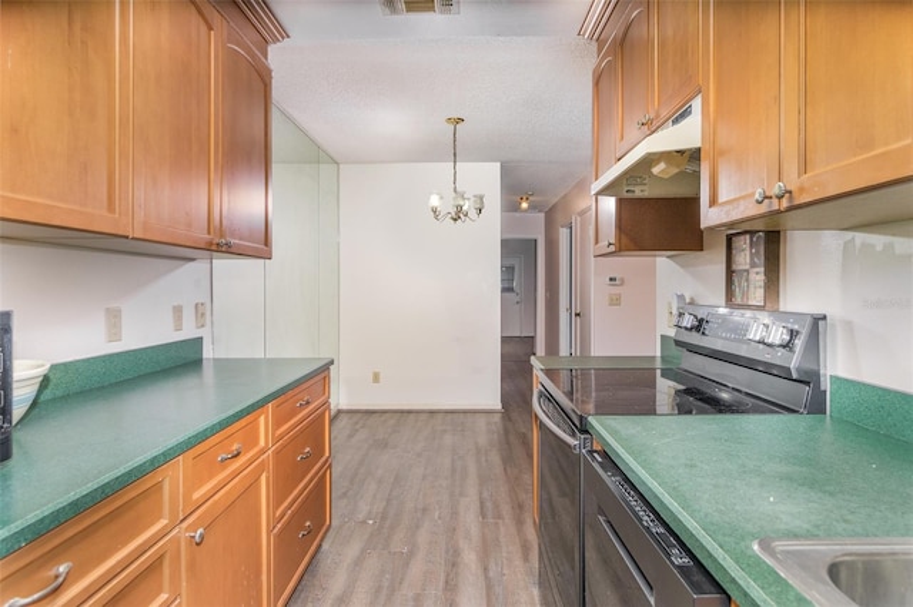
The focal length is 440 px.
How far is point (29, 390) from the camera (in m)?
1.060
